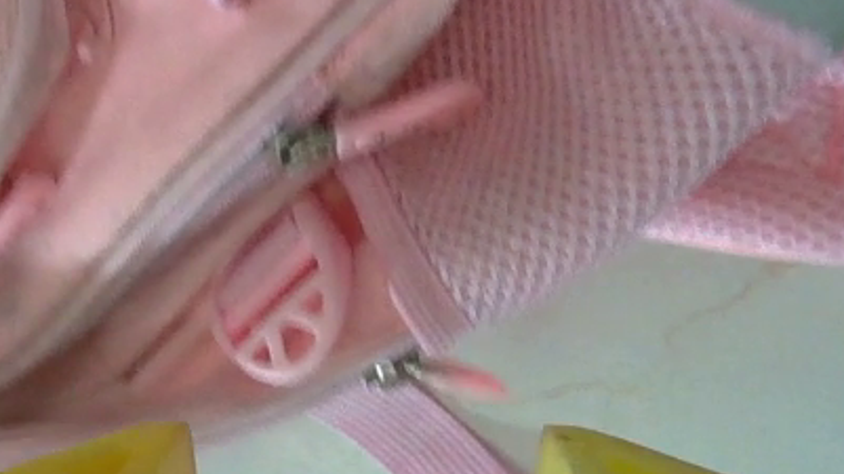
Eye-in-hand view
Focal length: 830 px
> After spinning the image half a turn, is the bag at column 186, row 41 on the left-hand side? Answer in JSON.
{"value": "no"}
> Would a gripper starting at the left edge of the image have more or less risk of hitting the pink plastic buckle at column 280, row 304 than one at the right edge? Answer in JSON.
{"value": "more"}
